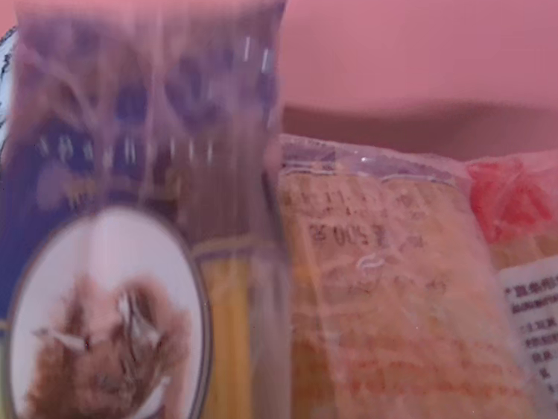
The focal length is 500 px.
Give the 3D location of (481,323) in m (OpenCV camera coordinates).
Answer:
(0.049, 0.029, 0.150)

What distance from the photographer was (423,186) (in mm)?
184

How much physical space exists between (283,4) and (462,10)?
0.08 m

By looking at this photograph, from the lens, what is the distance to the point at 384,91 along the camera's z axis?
0.982 ft

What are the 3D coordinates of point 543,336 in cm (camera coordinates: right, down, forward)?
(6.7, 3.4, 16.3)

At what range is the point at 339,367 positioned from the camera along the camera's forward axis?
0.426 feet

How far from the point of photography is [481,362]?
141mm

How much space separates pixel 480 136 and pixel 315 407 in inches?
9.34

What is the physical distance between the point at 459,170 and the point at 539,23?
0.12 metres

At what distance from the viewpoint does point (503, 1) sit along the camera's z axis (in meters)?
0.28

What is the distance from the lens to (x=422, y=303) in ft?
0.49

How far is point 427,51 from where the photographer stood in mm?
287

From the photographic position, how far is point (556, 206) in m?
0.19

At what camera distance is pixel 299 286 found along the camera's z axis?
14.2 centimetres

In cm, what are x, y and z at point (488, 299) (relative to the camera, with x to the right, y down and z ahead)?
(5.2, 2.4, 15.9)

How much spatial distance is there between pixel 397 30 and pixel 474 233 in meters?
0.13

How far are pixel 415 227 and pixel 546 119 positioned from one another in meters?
0.18
